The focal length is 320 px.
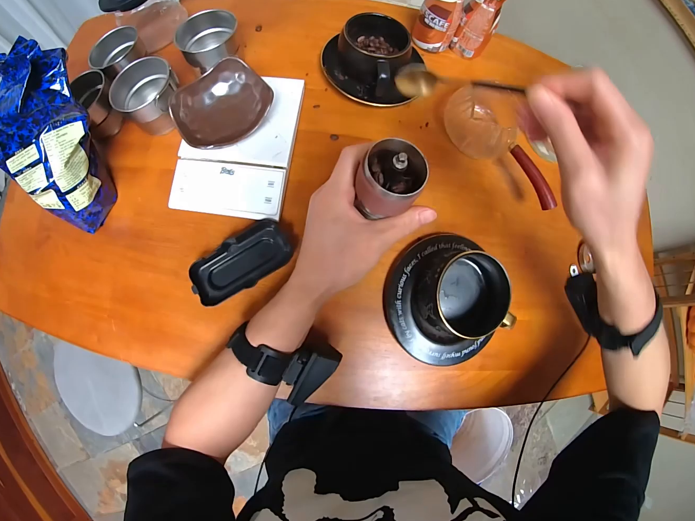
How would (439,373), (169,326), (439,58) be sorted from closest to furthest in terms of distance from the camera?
(169,326) < (439,373) < (439,58)

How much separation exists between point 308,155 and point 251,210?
0.10 m

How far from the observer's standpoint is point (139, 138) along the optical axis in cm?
34.4

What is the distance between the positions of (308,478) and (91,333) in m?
0.32

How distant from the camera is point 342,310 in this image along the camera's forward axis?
355 millimetres

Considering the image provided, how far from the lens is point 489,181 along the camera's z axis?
1.277ft

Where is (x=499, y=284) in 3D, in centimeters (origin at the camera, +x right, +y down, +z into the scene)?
(16.6, 2.6, 32.3)

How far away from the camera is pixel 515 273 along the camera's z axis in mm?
381

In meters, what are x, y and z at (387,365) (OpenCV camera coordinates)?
(0.047, 0.118, 0.351)

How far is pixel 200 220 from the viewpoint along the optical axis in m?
0.34

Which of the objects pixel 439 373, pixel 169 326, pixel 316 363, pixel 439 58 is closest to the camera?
pixel 316 363

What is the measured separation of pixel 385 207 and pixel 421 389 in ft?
0.73

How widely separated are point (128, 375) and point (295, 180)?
568 millimetres

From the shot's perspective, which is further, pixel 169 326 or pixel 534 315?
pixel 534 315

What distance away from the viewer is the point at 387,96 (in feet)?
1.22

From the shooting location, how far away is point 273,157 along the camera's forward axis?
0.33 m

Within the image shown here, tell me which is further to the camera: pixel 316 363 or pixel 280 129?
pixel 280 129

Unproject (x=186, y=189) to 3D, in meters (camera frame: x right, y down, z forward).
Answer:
(-0.177, -0.079, 0.321)

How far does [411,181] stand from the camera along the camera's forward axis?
25.4 cm

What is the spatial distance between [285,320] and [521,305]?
0.996 feet

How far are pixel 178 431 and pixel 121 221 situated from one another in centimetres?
26.3

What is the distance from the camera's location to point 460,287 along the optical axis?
1.148ft

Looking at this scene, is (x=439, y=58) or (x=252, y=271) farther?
(x=439, y=58)
